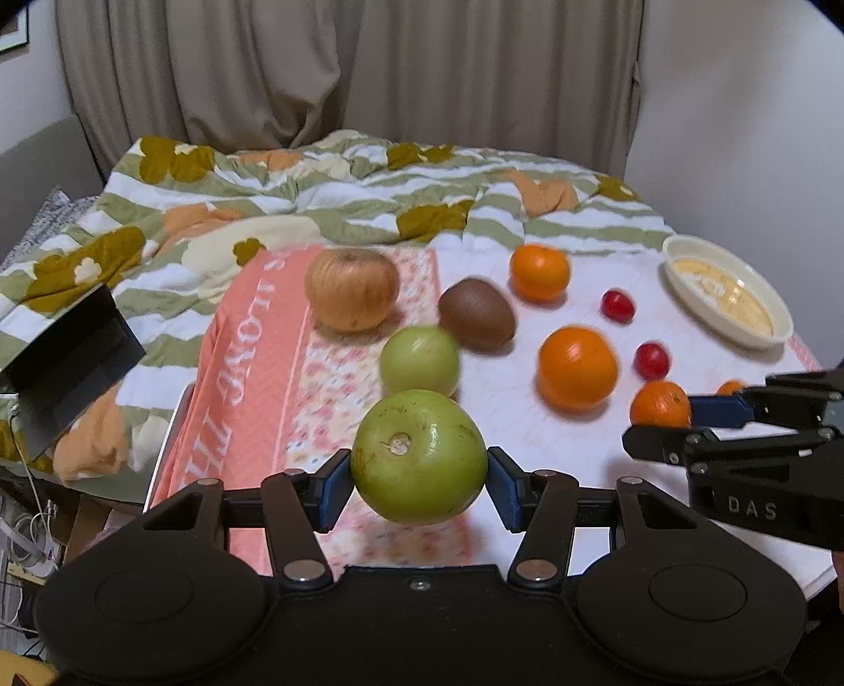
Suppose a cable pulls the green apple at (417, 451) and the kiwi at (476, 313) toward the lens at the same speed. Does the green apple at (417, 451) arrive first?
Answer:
Yes.
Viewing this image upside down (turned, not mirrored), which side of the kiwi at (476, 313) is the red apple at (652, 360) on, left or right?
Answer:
Left.
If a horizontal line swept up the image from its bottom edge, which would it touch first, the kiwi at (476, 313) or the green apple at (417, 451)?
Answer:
The green apple.
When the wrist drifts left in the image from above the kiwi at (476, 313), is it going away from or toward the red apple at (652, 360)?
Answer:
Away from.
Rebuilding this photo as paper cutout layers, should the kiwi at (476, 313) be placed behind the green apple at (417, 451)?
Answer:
Yes.
